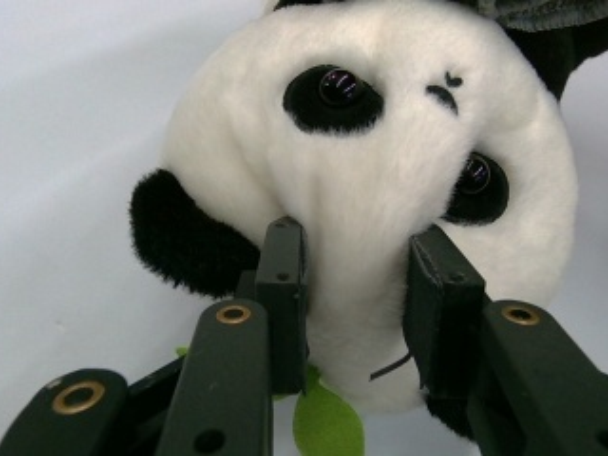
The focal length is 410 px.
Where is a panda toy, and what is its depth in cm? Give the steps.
Location: (367, 122)
Edges: (178, 105), (572, 228)
Apparent span = sqrt((572 - 178)^2 + (228 - 105)^2) = 413 px
True span: about 12.1 cm
Depth = focal length * true span / apparent span = 410 * 12.1 / 413 = 12.0 cm
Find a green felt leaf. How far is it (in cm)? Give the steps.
Location: (327, 424)
Edges: (295, 411), (354, 411)
Apparent span = 354 - 295 = 59 px
True span: about 2.2 cm
Depth = focal length * true span / apparent span = 410 * 2.2 / 59 = 15.3 cm
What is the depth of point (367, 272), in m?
0.100
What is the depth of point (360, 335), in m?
0.113
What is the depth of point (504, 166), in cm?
11.3
